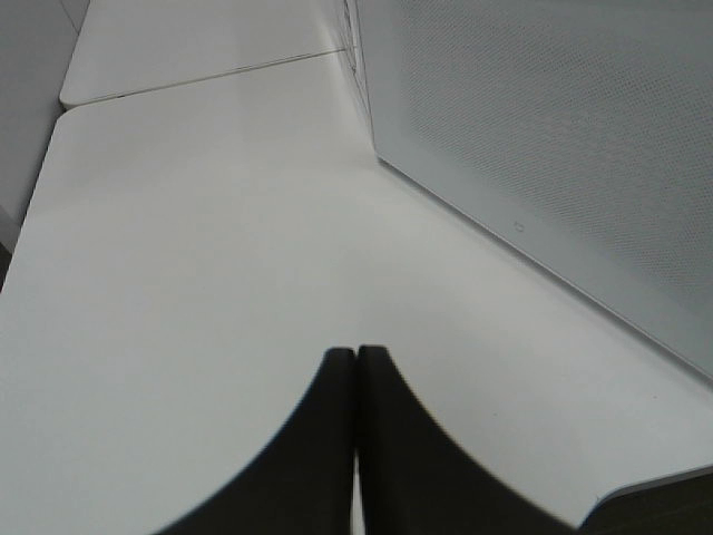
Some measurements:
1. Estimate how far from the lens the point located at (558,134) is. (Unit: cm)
33.2
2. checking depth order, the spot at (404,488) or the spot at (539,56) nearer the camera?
spot at (404,488)
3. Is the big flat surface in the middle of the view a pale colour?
Yes, the big flat surface is a pale, whitish grey.
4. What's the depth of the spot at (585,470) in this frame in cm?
33.7
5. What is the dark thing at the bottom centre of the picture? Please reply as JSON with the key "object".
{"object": "gripper"}
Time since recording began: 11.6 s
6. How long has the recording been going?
11.6 seconds
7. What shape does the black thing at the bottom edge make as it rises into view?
A triangle split down the middle
